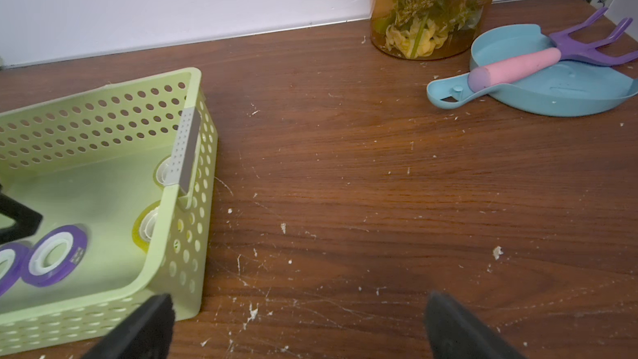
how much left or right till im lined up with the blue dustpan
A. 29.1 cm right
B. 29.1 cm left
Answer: A. 29.1 cm right
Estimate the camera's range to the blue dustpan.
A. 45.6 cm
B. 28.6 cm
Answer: B. 28.6 cm
